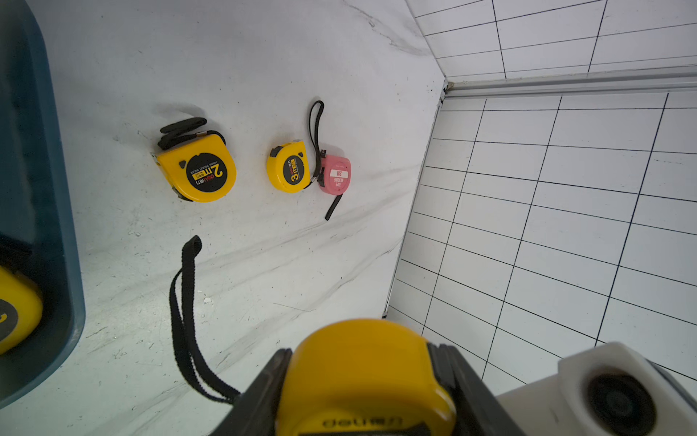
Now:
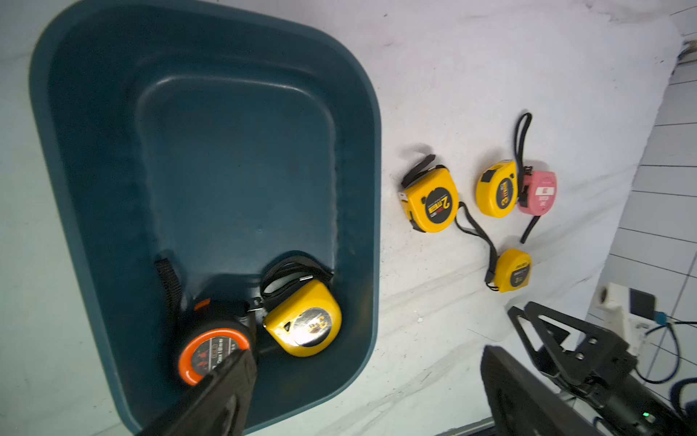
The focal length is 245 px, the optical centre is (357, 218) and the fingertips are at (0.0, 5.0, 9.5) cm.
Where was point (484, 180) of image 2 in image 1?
[271, 155]
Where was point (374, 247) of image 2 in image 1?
[60, 217]
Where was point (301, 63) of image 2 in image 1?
out of view
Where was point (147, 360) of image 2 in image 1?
out of view
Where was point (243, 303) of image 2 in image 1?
out of view
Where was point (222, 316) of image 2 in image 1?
out of view
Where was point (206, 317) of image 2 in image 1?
out of view
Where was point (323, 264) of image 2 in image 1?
[11, 238]
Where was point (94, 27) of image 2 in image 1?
out of view
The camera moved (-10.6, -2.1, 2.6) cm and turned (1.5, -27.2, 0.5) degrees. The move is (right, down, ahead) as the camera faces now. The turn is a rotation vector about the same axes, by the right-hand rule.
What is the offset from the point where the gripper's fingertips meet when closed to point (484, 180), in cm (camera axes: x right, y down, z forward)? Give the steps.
In image 1: (271, 155)
Lens distortion: small
Corrected for the turn = (271, 155) rotated by (-1.5, 27.2, -0.5) degrees = (390, 165)
Shift in x = 390 - 484 = -94 px
Pixels from centre = 390 - 357 = 33 px
Depth = (focal length · move right - pixels from centre · move ahead) / shift = (245 · (-10.6) - 33 · 2.6) / (-94) = (-2597 - 85.8) / (-94) = -2682.8 / (-94) = 28.5 cm
Right of the camera ≈ 14.6 cm
Down from the camera ≈ -4.2 cm
Offset = (right, down, depth) - fingertips = (14.6, -4.2, 28.5) - (0.0, 5.0, 9.5) = (14.6, -9.2, 19.0) cm
Between the fingers? no
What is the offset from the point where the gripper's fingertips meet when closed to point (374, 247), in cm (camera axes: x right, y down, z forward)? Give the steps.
In image 1: (60, 217)
Lens distortion: small
Corrected for the turn = (60, 217) rotated by (-1.5, 27.2, -0.5) degrees = (252, 224)
Shift in x = 252 - 374 = -122 px
Pixels from centre = 252 - 357 = -105 px
Depth = (focal length · move right - pixels from centre · move ahead) / shift = (245 · (-10.6) - (-105) · 2.6) / (-122) = (-2597 - (-273)) / (-122) = -2324 / (-122) = 19.0 cm
Right of the camera = (x - centre x) · depth / focal length = (374 - 357) · 19.0 / 245 = 1.3 cm
Down from the camera = (y - centre y) · depth / focal length = (247 - 218) · 19.0 / 245 = 2.2 cm
Offset = (right, down, depth) - fingertips = (1.3, 2.2, 19.0) - (0.0, 5.0, 9.5) = (1.3, -2.8, 9.5) cm
Between the fingers? no
